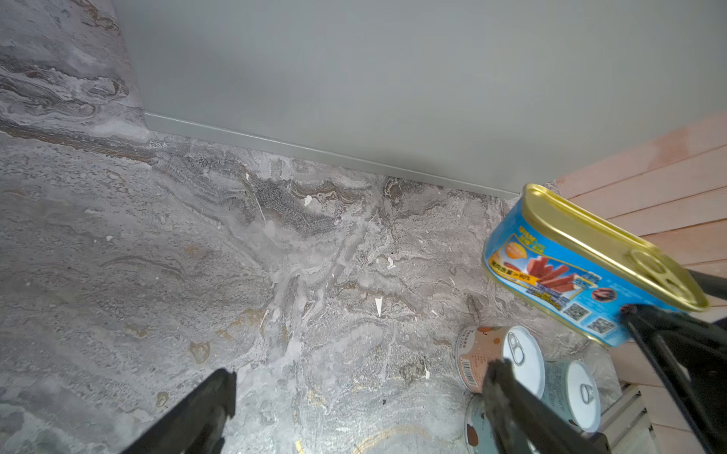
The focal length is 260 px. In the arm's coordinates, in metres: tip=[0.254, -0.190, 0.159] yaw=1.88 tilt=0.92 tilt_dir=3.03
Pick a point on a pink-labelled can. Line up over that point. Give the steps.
Pink-labelled can: at (485, 344)
Where the gripper would land: (270, 355)
Gap right in the picture ≈ 0.226 m
Gap up in the picture ≈ 0.003 m
Picture right, in the arm's axes = (cos(yaw), sin(yaw)) = (cos(1.88), sin(1.88)) = (-0.304, 0.953)
Picture up, in the arm's axes = (-sin(yaw), cos(yaw)) = (-0.953, -0.304)
Move = gap right × picture right + gap up × picture up = 0.226 × (-0.304, 0.953) + 0.003 × (-0.953, -0.304) = (-0.072, 0.214) m
Goal = tip + move = (0.254, -0.190) + (-0.072, 0.214) = (0.182, 0.024) m
Distance to move = √((-0.072)² + 0.214²) = 0.226 m
Lined up to begin with (within 0.02 m)? 0.226 ≥ 0.02, so no
